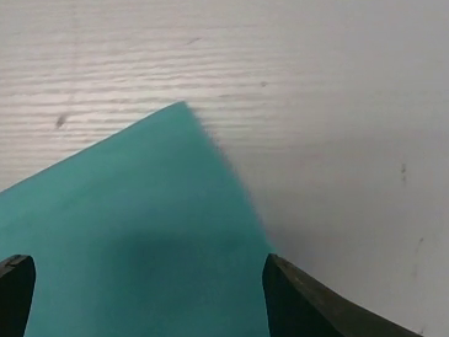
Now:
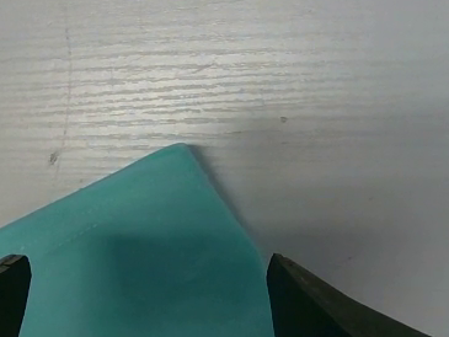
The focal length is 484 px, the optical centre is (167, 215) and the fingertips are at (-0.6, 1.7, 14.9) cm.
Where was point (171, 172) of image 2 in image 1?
[169, 131]
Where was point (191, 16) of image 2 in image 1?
out of view
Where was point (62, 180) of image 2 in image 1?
[68, 140]
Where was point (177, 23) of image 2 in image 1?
[171, 2]
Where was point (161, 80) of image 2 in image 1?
[158, 51]
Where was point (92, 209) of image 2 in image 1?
[98, 167]
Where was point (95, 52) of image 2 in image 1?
[98, 26]
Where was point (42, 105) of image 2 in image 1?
[49, 73]
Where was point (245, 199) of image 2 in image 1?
[234, 157]
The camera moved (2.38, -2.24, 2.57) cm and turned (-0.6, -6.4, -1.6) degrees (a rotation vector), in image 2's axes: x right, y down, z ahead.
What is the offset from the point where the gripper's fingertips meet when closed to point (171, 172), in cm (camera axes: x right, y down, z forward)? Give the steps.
In image 1: (169, 131)
Lens distortion: small
Without the rotation = (169, 131) rotated by (0.6, 6.4, 1.6) degrees = (226, 126)
Disparity in x = 226 - 171 = 55 px
Pixels from centre = 226 - 167 = 59 px
Depth = (focal length × move right - pixels from centre × move ahead) / disparity = (484 × 2.38 - 59 × 2.57) / 55 = (1151.92 - 151.63) / 55 = 1000.29 / 55 = 18.2 cm
Right of the camera = (x - centre x) × depth / focal length = (171 - 167) × 18.2 / 484 = 0.2 cm
Down from the camera = (y - centre y) × depth / focal length = (172 - 215) × 18.2 / 484 = -1.6 cm
Offset = (right, down, depth) - fingertips = (0.2, -1.6, 18.2) - (-0.6, 1.7, 14.9) = (0.8, -3.3, 3.3) cm
Is that point where the fingertips would close? no
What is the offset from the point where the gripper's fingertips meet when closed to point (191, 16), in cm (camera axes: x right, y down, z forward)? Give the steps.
In image 1: out of view, so can't triangulate
Depth by eye ≈ 17.9 cm
Right of the camera = (x - centre x) × depth / focal length = (191 - 167) × 17.9 / 484 = 0.9 cm
Down from the camera = (y - centre y) × depth / focal length = (16 - 215) × 17.9 / 484 = -7.4 cm
Offset = (right, down, depth) - fingertips = (0.9, -7.4, 17.9) - (-0.6, 1.7, 14.9) = (1.5, -9.1, 3.0) cm
Is that point where the fingertips would close? no
